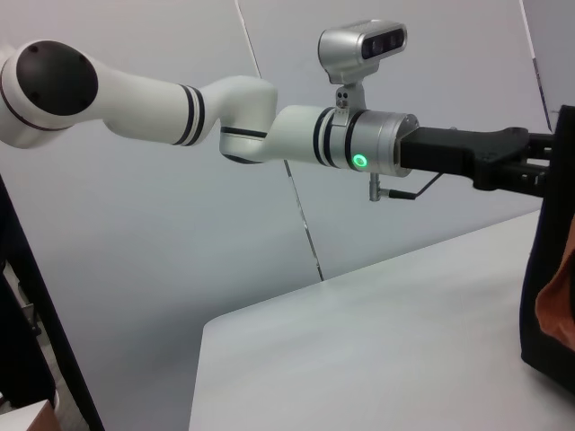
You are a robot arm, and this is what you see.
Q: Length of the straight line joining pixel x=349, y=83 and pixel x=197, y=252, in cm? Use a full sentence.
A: The real-world distance between pixel x=349, y=83 and pixel x=197, y=252 is approximately 42.0 centimeters.
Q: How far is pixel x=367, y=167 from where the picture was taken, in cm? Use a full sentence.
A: Pixel x=367, y=167 lies at roughly 52.0 centimeters from the camera.
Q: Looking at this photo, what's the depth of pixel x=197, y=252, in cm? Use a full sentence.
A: Along the camera's viewing axis, pixel x=197, y=252 is 82.7 centimeters out.
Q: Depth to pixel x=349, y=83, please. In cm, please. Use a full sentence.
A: The depth of pixel x=349, y=83 is 50.3 centimeters.
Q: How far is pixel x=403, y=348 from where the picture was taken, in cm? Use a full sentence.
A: The camera sees pixel x=403, y=348 at a depth of 54.2 centimeters.
